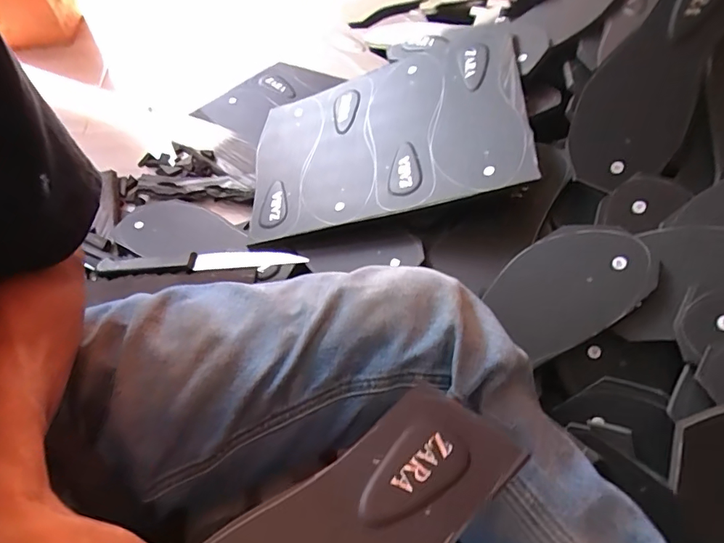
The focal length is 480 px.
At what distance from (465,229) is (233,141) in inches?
16.29

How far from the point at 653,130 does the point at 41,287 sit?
20.80 inches

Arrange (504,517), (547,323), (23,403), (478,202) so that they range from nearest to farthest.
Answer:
(23,403), (504,517), (547,323), (478,202)

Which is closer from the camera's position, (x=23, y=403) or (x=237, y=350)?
(x=23, y=403)

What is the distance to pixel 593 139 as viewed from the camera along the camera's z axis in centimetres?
48.0

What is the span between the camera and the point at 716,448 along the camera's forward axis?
35.1 cm

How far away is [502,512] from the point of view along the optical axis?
0.327 meters

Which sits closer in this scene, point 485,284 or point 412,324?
point 412,324

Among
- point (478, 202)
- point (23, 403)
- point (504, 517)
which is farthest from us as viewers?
point (478, 202)

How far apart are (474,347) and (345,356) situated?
0.092 metres

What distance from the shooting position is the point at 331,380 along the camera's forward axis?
1.112 ft

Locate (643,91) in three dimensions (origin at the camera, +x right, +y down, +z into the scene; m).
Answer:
(0.267, -0.172, 0.466)

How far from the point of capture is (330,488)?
0.256 metres

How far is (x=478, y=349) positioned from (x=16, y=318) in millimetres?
297

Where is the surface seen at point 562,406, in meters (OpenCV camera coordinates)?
(0.181, 0.122, 0.441)

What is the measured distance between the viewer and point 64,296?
1.031ft

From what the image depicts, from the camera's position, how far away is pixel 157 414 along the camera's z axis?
351mm

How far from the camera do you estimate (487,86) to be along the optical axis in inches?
21.76

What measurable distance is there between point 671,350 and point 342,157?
0.409 m

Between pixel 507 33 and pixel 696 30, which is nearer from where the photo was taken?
pixel 696 30

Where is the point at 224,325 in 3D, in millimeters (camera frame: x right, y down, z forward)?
(-108, 42, 368)

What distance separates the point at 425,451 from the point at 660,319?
0.257 metres

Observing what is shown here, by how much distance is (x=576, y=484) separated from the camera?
0.338 m
